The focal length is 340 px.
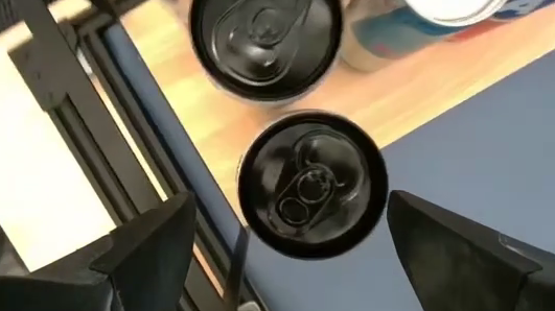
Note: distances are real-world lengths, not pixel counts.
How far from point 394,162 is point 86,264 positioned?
11.99 inches

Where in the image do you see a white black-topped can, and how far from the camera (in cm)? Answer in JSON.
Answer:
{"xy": [313, 184], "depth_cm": 12.5}

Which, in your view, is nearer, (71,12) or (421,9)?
(421,9)

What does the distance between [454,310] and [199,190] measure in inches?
10.27

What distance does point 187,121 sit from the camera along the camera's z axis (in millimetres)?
273

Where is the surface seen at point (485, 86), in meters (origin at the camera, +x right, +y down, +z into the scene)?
(0.171, -0.057, 0.284)

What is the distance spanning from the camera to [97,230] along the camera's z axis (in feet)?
0.997

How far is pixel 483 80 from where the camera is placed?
283 mm

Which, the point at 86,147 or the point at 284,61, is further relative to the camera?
the point at 86,147

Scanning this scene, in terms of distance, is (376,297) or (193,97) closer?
(193,97)

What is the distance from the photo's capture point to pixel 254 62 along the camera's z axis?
0.120 m

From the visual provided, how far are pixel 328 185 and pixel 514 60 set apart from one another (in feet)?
0.835

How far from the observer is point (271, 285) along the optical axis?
0.322m

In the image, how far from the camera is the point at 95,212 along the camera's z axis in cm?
30.3

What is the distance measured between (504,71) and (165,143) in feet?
0.977

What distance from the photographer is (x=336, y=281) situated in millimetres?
326

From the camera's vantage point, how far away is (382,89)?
278 mm

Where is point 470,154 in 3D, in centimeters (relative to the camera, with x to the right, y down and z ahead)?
(18.5, -0.1, 33.2)
